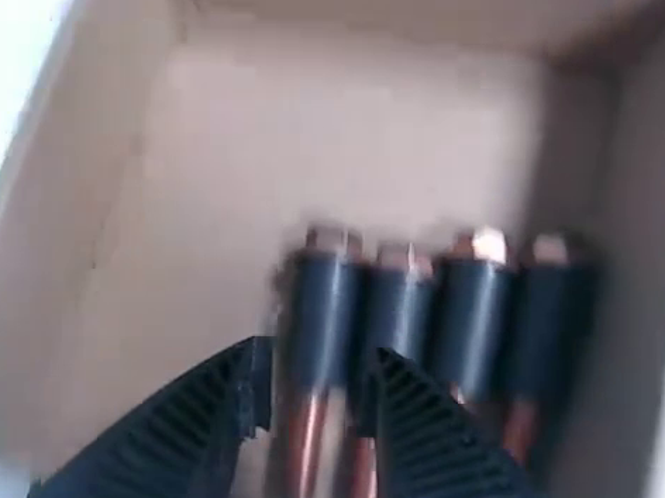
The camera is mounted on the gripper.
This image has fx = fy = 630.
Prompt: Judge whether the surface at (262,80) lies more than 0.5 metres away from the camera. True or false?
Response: false

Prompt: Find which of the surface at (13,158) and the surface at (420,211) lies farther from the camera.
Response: the surface at (420,211)

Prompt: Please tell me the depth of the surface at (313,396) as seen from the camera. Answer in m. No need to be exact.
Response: 0.16 metres

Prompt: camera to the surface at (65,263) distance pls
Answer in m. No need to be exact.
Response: 0.18 metres

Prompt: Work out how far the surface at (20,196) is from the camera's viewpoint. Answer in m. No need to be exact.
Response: 0.15 metres

